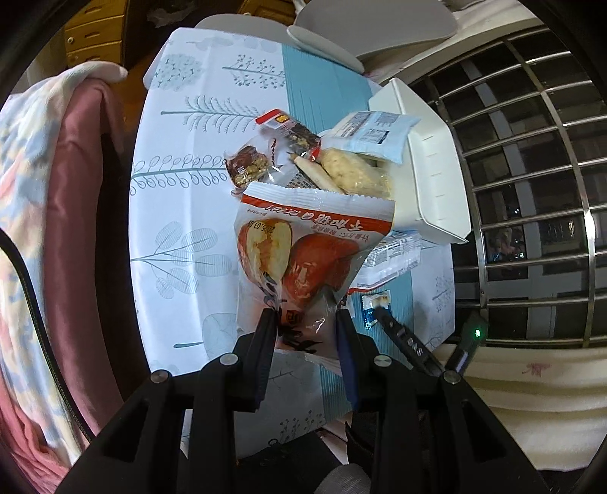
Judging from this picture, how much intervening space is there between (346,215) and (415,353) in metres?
0.202

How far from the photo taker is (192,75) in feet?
0.742

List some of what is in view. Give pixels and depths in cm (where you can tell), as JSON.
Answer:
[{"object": "red-and-white date snack bag", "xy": [299, 247], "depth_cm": 9.5}, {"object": "metal window grille", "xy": [531, 171]}, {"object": "white bin", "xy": [424, 160], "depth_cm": 51.2}, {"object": "pale puffed snack bag", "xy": [352, 175], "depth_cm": 25.6}, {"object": "grey chair", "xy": [372, 27]}, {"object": "light blue pack", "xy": [375, 133], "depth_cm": 28.6}]

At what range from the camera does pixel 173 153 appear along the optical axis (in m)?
0.217

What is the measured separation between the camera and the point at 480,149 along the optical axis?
1.632 feet

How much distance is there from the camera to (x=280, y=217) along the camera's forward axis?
0.320 feet

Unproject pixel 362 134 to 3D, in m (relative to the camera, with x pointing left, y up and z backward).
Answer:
(-0.085, 0.175, -0.291)

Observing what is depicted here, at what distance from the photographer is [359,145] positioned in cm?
27.8

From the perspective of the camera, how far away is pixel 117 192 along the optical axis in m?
0.541

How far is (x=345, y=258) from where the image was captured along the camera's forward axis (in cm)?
9.5

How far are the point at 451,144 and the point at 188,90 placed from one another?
58.6 cm

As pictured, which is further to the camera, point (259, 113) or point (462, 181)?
point (462, 181)

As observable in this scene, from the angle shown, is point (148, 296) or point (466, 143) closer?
point (148, 296)

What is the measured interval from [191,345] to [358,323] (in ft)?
0.766

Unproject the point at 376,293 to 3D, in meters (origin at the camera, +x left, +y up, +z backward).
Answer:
(-0.114, -0.055, -0.341)

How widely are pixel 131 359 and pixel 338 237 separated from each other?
0.787 m

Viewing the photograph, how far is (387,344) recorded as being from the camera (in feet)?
1.204

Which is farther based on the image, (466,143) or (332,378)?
(466,143)
